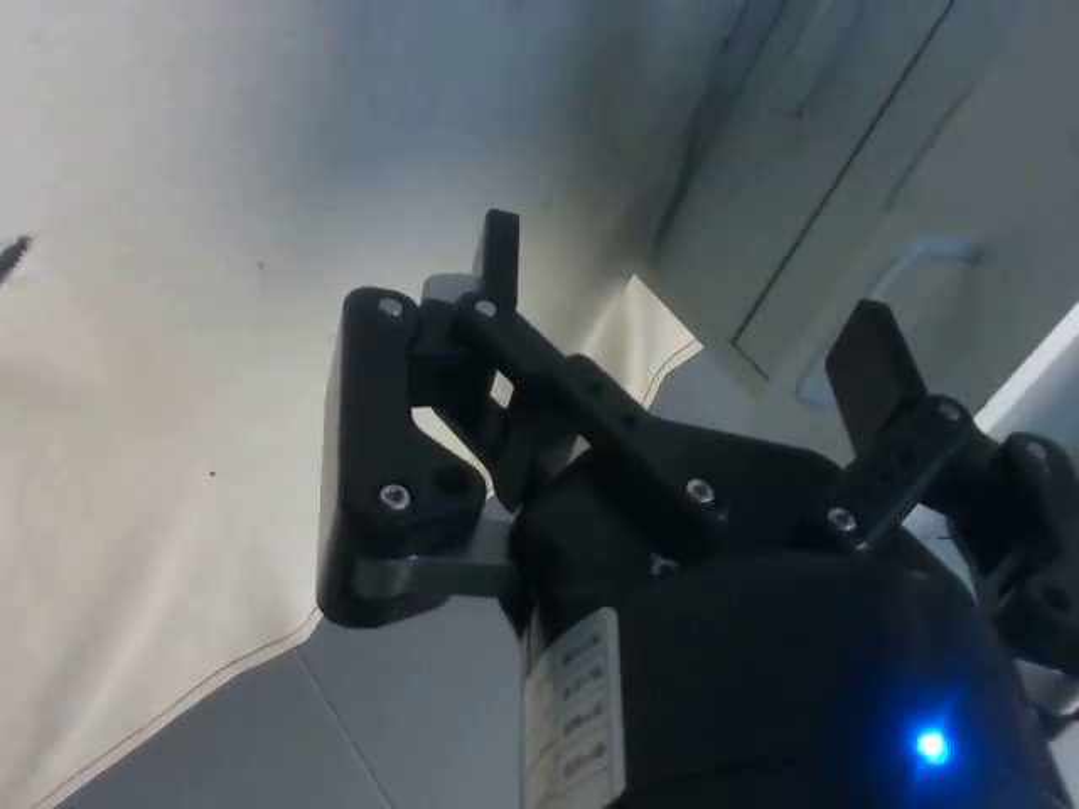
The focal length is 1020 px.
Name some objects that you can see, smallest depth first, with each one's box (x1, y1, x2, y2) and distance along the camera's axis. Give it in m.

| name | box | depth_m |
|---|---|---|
| beige cloth | [0, 0, 742, 809] | 0.410 |
| white cabinet | [733, 0, 1022, 376] | 0.453 |
| white cabinet | [649, 0, 1000, 376] | 0.510 |

